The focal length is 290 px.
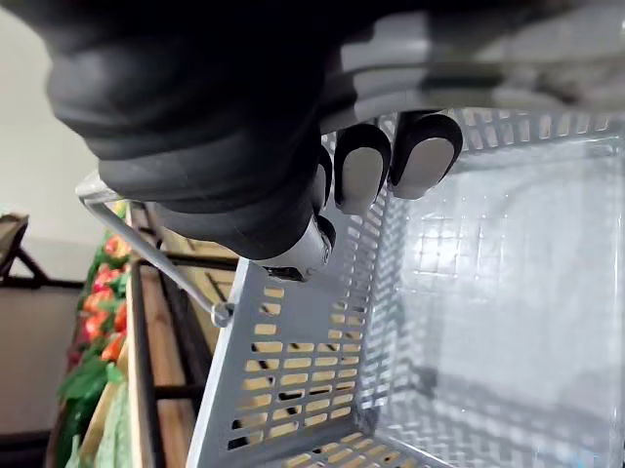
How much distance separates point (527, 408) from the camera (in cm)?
22.7

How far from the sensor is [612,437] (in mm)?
188

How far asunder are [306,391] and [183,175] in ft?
0.820

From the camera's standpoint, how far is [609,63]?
1.88 inches

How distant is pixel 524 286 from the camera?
243 mm

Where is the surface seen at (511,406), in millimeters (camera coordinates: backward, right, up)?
(-233, 165, -128)

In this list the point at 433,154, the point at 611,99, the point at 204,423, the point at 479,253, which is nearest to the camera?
the point at 611,99

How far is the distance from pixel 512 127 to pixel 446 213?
90 mm

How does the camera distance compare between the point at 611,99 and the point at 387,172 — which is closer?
the point at 611,99

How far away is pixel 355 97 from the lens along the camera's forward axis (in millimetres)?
67

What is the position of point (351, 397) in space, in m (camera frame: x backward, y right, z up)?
(-0.298, 0.047, -0.154)

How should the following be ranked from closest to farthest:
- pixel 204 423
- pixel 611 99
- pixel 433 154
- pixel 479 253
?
pixel 611 99
pixel 433 154
pixel 204 423
pixel 479 253

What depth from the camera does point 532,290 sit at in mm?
239

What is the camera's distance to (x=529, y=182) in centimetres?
25.5

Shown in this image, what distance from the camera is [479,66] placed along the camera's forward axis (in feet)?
0.185

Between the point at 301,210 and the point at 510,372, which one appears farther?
the point at 510,372

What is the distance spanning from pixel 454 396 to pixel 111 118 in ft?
1.000

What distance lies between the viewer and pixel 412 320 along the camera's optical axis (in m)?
0.290

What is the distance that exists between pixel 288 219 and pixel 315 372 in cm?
22.7

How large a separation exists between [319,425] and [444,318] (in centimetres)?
15.0

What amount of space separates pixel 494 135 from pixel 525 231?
0.092 m

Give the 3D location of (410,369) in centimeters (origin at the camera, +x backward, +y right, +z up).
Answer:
(-28.1, 10.1, -11.8)
